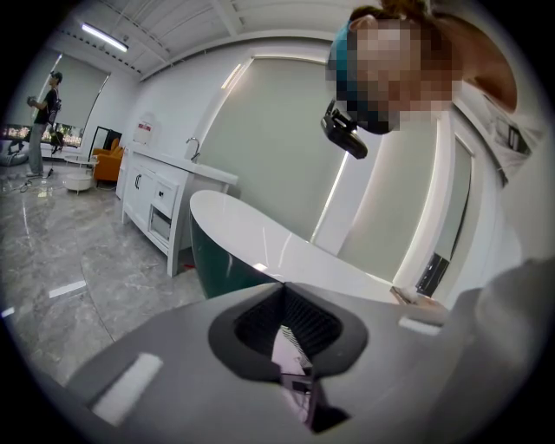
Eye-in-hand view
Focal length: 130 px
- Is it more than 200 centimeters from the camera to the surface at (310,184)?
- no
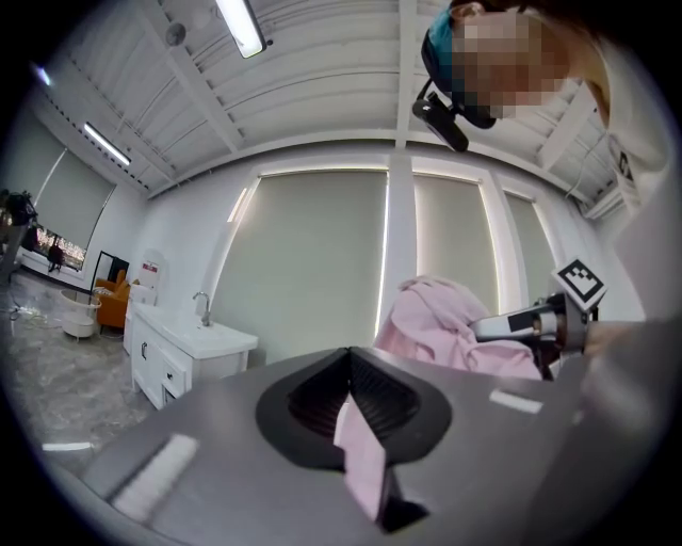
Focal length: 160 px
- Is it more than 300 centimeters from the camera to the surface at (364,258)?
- no
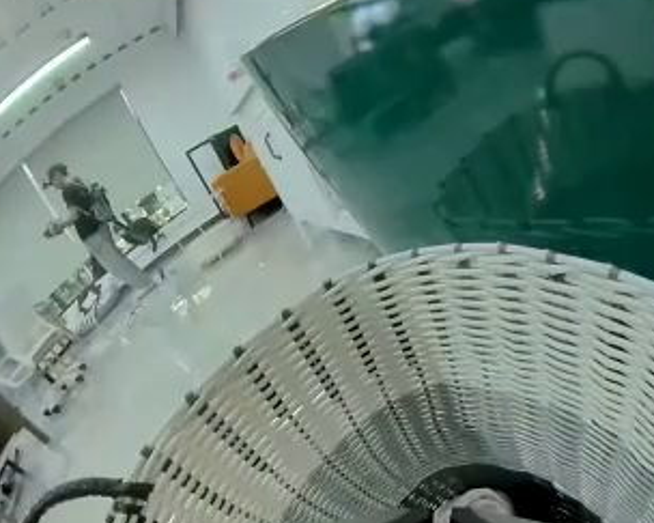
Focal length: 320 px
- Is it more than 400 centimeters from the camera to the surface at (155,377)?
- no
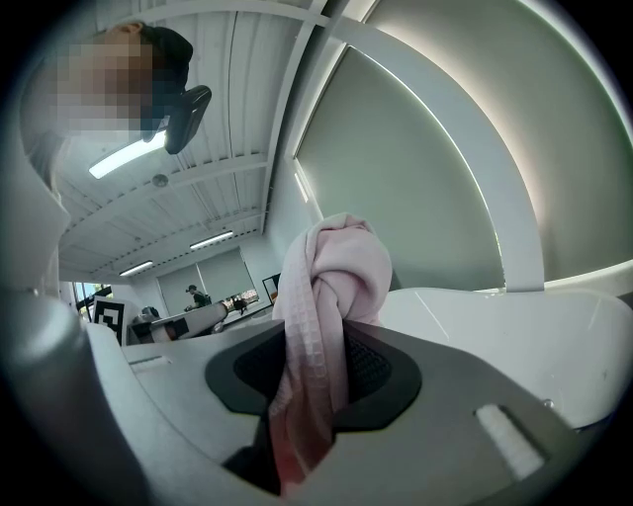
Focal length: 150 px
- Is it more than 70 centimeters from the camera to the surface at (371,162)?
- yes
